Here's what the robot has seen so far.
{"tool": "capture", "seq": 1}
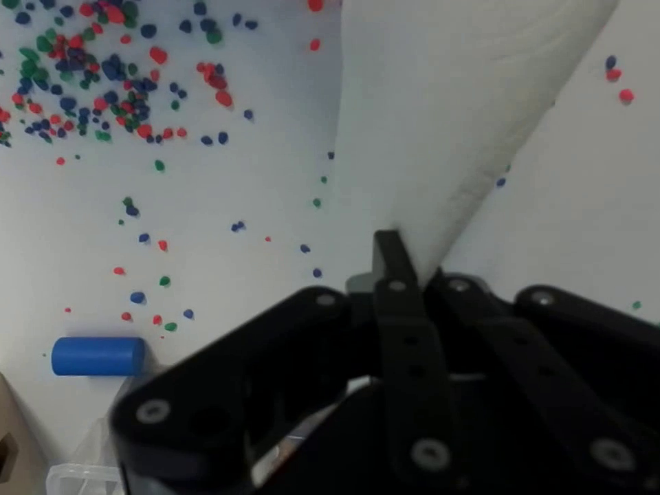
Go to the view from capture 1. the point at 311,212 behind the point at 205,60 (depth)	2 in.
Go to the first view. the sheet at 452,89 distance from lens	6 in.
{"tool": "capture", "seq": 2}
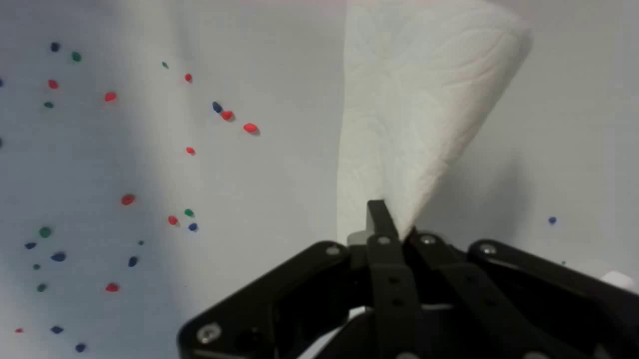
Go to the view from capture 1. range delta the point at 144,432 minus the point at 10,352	-12 in.
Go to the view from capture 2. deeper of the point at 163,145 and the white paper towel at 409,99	The point at 163,145.
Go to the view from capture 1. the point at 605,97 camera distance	12 in.
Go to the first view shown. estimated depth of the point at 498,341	4 in.
